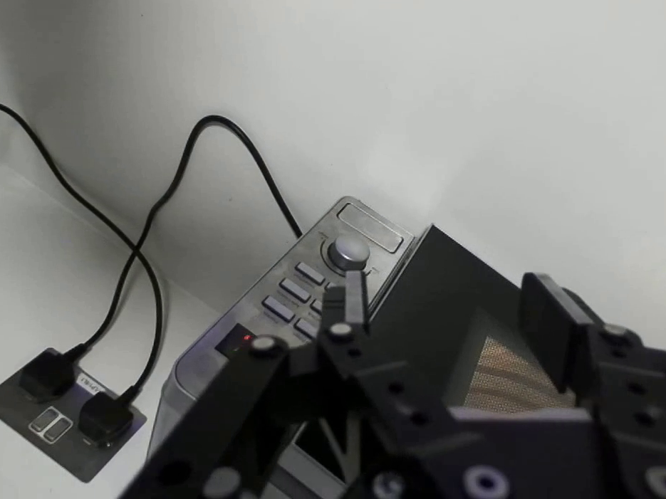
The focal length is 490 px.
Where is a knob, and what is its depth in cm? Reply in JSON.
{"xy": [350, 250], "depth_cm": 38.6}
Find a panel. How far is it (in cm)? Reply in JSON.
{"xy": [288, 292], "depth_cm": 34.8}
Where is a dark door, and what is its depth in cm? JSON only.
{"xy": [463, 343], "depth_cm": 37.1}
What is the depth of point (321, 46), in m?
0.41
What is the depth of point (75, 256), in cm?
66.1
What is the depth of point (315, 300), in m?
0.35
